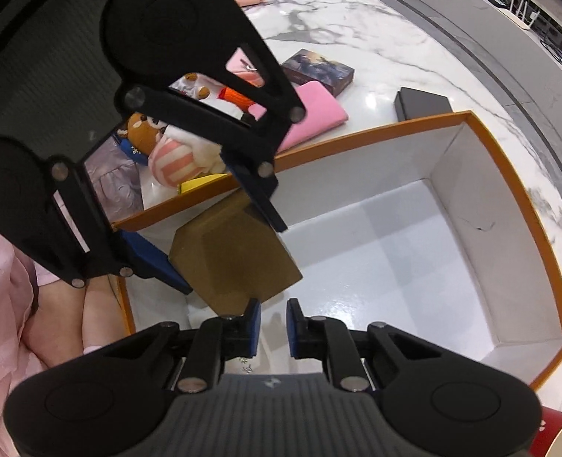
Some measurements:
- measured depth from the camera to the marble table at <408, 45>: 15.2 inches
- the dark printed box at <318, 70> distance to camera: 12.8 inches
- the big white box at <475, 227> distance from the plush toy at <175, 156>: 11.6 inches
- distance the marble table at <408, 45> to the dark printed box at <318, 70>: 9.1 inches
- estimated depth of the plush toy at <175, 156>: 9.5 inches
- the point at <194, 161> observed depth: 9.8 inches
